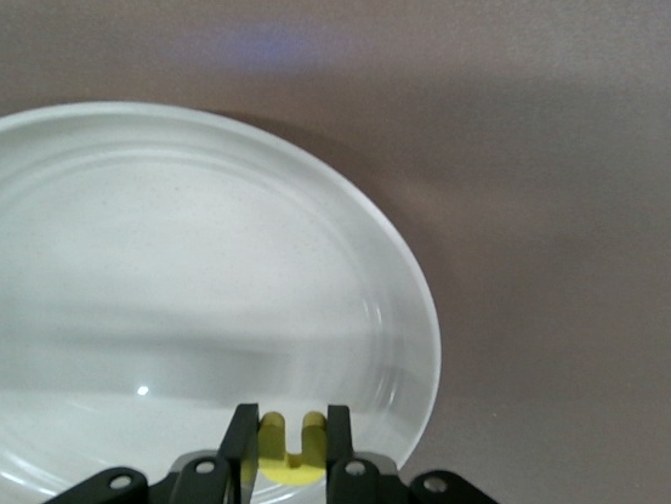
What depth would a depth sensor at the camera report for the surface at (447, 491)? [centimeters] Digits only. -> 10.6
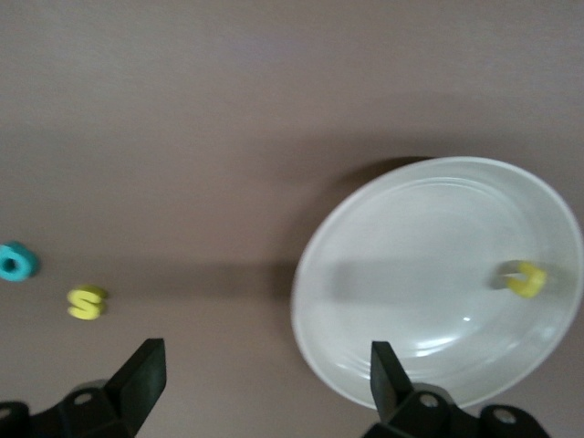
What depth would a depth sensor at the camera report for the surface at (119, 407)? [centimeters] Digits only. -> 11.2
